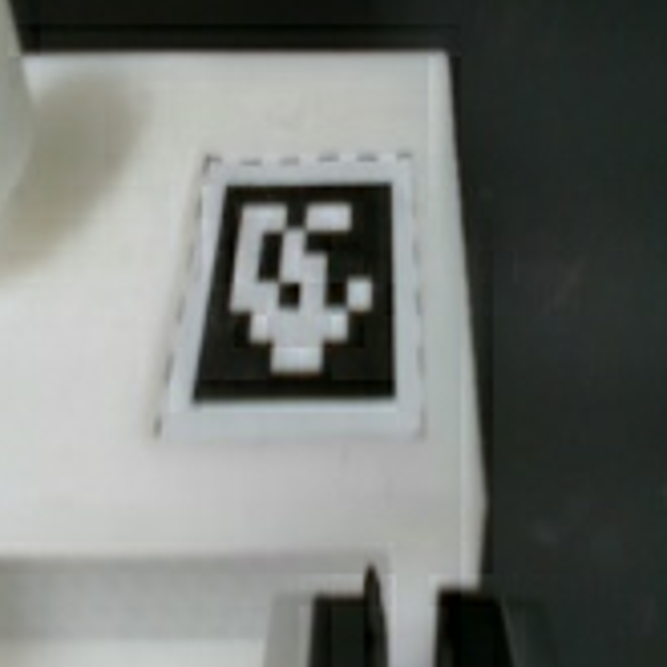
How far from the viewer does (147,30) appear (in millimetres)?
121

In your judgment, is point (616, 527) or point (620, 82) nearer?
point (620, 82)

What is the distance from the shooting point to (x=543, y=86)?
118mm

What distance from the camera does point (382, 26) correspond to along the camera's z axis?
11.7 centimetres

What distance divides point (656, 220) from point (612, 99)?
19 millimetres

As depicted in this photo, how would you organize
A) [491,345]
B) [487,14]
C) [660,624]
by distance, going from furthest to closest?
[660,624] → [491,345] → [487,14]

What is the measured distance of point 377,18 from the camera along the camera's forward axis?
11.6 cm

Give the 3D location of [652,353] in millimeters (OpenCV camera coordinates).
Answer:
(69, 2, 135)

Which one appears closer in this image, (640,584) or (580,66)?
(580,66)

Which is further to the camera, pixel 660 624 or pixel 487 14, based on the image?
pixel 660 624

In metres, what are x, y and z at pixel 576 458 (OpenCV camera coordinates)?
(0.056, 0.016, 0.145)

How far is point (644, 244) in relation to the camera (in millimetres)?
127

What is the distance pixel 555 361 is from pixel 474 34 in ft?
0.153

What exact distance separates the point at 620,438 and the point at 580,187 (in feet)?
0.128

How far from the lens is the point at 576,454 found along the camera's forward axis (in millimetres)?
145

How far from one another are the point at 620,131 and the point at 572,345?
0.029 meters

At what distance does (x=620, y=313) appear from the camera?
0.434ft

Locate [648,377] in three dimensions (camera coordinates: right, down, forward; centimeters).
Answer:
(6.9, 0.6, 13.7)

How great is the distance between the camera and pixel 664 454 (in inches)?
5.65

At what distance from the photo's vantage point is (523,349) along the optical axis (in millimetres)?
137

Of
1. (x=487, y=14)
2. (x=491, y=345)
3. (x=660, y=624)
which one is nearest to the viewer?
(x=487, y=14)

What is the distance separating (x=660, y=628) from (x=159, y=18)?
14.5 cm

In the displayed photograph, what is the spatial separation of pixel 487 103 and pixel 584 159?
2.0cm
